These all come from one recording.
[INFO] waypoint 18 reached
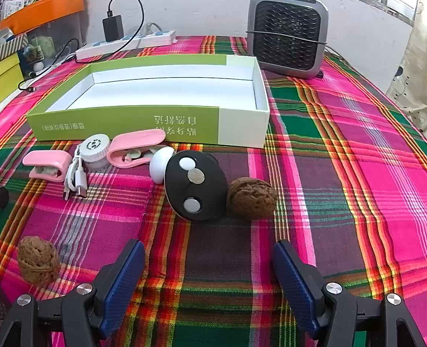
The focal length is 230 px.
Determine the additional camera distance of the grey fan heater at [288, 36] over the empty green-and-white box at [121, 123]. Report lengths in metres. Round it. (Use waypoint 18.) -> 0.09 m
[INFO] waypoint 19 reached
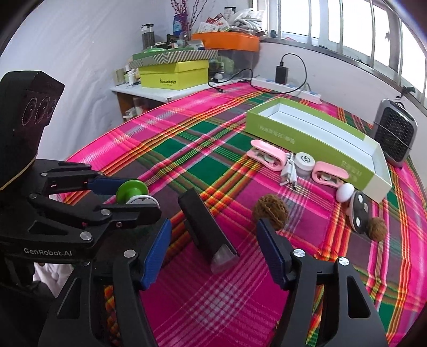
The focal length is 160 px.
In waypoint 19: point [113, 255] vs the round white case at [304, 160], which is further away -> the round white case at [304, 160]
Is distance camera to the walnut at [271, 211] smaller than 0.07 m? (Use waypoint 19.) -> no
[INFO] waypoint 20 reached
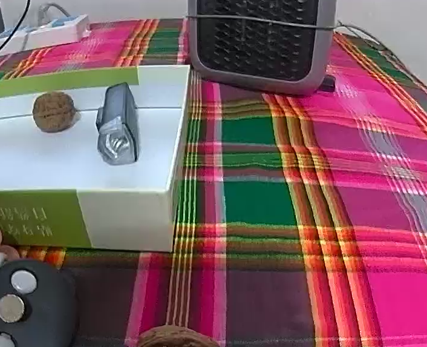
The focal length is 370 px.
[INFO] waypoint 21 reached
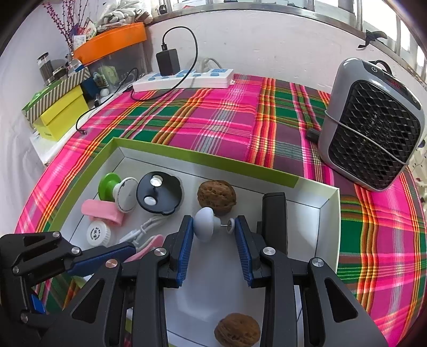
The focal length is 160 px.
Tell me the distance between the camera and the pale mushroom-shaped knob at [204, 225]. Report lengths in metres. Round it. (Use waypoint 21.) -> 0.11 m
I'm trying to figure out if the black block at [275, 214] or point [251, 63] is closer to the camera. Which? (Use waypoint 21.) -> the black block at [275, 214]
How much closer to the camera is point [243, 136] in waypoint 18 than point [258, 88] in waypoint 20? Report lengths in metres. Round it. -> 0.13 m
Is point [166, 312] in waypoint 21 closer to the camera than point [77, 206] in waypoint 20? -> yes
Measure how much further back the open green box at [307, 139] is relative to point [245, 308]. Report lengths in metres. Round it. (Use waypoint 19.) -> 0.09 m
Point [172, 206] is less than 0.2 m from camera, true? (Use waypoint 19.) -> yes
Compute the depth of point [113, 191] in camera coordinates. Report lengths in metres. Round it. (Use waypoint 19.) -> 0.14 m
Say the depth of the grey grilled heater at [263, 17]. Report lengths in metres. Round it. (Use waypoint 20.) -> 0.27 m
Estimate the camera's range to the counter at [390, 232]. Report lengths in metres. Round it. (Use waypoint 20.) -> 0.18 m
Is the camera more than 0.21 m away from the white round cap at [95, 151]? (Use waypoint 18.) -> no
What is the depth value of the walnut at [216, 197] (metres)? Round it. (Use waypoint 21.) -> 0.12 m
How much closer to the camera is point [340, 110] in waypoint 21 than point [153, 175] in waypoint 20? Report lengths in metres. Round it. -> 0.10 m
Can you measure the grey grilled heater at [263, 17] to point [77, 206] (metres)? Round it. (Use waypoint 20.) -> 0.21 m
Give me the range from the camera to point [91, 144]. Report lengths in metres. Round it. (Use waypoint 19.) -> 0.25 m
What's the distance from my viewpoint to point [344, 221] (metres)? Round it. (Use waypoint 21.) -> 0.12 m
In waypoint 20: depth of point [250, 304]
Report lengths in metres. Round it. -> 0.14 m
